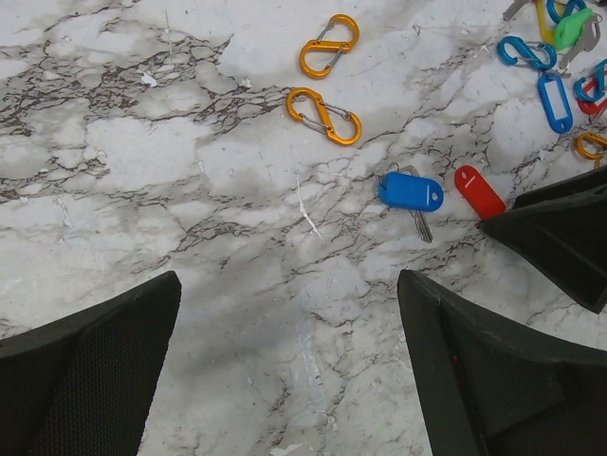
Would you be wrong to say the green tag at (574, 27) is in neither the centre nor the right of the picture?
A. yes
B. no
Answer: A
To close the horizontal gap between the blue-tagged key at (410, 190) and the gripper by moving only the blue-tagged key at (410, 190), should it be shifted left or right?
A. right
B. left
Answer: B
Suppose a toy car drives from the green tag at (574, 27) straight to the photo's right side. Does it have to cross the middle of the photo?
A. yes
B. no
Answer: B
Hit the red tag at (479, 190) from its right side, as seen in the image: would it move toward the picture's middle?
A. no
B. yes
Answer: B
